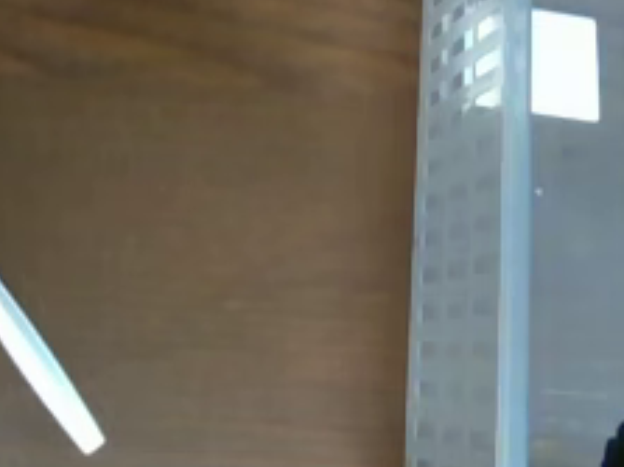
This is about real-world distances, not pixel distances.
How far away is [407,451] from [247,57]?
158 mm

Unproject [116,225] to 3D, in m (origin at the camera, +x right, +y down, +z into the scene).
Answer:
(-0.071, -0.003, 0.322)

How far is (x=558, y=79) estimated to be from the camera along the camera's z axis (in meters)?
0.392

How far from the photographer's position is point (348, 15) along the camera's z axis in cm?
36.6

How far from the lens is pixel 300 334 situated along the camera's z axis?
1.121ft

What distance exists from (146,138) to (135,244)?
0.040 metres

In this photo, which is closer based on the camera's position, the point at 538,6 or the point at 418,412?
the point at 418,412

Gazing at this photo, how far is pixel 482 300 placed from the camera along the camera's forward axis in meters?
0.296

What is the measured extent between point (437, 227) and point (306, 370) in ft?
0.230

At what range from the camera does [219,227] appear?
33.6 cm

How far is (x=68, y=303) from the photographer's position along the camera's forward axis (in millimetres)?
313

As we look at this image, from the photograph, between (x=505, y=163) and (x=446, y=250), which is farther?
(x=446, y=250)

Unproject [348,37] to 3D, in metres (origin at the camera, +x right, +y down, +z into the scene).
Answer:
(0.013, -0.078, 0.364)

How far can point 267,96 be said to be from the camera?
1.145 feet

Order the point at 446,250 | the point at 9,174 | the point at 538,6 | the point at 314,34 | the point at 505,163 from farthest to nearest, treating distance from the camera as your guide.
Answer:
the point at 538,6, the point at 314,34, the point at 446,250, the point at 9,174, the point at 505,163

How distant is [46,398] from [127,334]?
0.035 metres

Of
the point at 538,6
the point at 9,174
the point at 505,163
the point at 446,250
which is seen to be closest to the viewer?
the point at 505,163

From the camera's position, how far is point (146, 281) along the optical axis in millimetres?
324

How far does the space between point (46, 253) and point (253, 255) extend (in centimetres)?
7.6

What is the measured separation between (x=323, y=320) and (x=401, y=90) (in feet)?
0.320

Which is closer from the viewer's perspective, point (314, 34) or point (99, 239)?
point (99, 239)

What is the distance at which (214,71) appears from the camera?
0.343 metres

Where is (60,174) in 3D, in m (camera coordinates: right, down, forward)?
(-0.091, -0.021, 0.317)
